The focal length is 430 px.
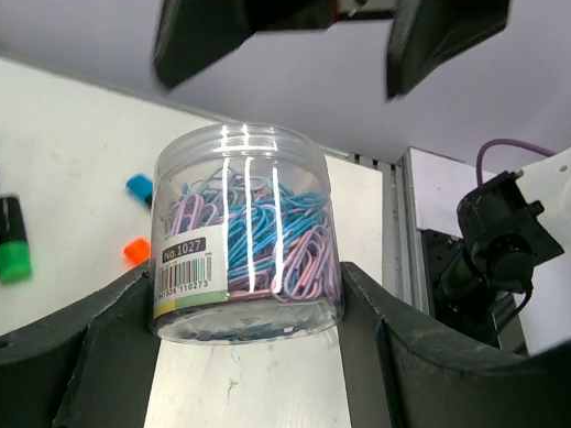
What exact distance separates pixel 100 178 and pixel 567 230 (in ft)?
1.54

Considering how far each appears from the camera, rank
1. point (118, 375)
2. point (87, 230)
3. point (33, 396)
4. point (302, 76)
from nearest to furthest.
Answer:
point (33, 396) < point (118, 375) < point (87, 230) < point (302, 76)

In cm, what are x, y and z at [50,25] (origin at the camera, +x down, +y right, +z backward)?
(-28.6, -35.7, -63.9)

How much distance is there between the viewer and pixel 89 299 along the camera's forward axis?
103 millimetres

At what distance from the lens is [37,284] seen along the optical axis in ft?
1.23

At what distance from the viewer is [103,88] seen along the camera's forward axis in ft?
2.05

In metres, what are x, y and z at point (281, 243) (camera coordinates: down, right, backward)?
(0.008, -0.001, -0.111)

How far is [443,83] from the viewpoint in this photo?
0.62 metres

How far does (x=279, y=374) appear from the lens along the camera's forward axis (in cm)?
37.5

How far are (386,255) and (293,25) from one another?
0.36 metres

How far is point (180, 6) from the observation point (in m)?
0.16

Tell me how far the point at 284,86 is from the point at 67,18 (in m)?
0.34

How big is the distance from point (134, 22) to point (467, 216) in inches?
20.54

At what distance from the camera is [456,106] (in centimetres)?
64.4

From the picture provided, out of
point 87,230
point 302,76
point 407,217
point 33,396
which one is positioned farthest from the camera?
point 302,76

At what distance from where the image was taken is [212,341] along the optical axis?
0.433ft

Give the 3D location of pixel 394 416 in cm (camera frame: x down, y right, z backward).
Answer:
(3.7, 2.0, -7.9)

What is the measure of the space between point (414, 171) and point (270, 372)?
1.342 ft

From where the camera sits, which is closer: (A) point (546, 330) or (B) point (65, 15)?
(A) point (546, 330)

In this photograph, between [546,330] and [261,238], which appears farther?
[546,330]

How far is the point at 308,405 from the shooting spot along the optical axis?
0.36m

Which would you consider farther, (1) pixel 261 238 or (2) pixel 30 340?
(1) pixel 261 238

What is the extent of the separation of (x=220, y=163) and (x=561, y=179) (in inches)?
13.94
